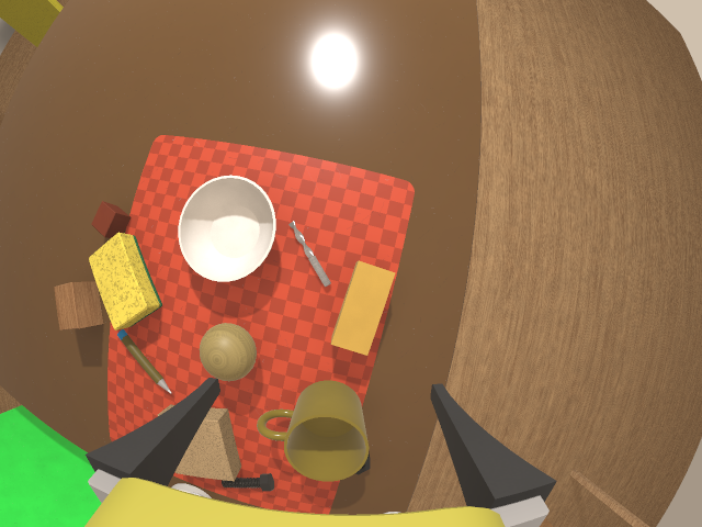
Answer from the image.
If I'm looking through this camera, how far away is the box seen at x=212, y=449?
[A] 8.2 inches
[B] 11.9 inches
[B]
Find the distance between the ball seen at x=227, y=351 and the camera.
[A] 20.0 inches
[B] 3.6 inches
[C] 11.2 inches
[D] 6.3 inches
[C]
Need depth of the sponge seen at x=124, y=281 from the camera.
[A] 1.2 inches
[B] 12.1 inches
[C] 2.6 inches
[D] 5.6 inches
[B]
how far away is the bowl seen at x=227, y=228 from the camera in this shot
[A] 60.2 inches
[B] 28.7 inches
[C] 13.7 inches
[C]
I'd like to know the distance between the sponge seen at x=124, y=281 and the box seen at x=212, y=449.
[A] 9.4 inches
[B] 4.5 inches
[A]
